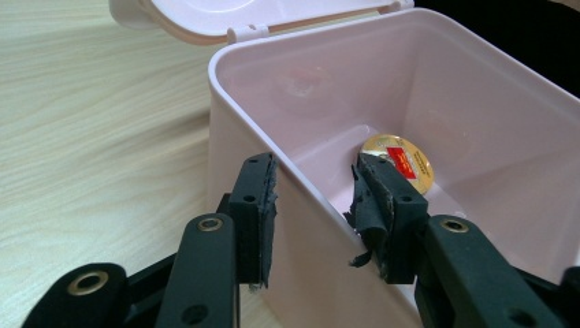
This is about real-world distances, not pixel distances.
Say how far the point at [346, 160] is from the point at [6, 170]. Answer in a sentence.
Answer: The real-world distance between the point at [346, 160] and the point at [6, 170] is approximately 26.1 cm.
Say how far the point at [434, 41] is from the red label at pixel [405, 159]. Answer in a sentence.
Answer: The real-world distance between the point at [434, 41] and the red label at pixel [405, 159] is approximately 10.2 cm.
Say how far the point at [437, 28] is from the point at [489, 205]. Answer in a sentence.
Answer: The real-world distance between the point at [437, 28] and the point at [489, 205] is approximately 16.0 cm.
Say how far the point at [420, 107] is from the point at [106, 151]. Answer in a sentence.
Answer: The real-world distance between the point at [420, 107] and the point at [106, 151] is approximately 27.4 cm.
